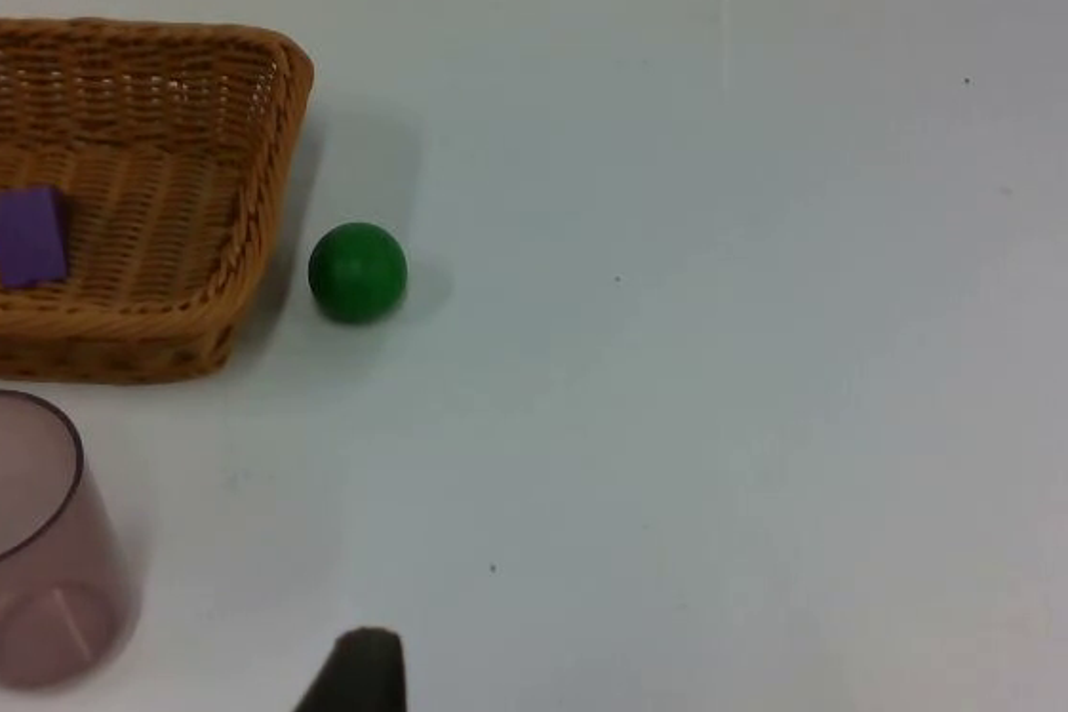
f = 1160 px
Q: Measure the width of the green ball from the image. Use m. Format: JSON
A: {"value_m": 0.044}
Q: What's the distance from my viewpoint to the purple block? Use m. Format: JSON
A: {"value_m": 0.515}
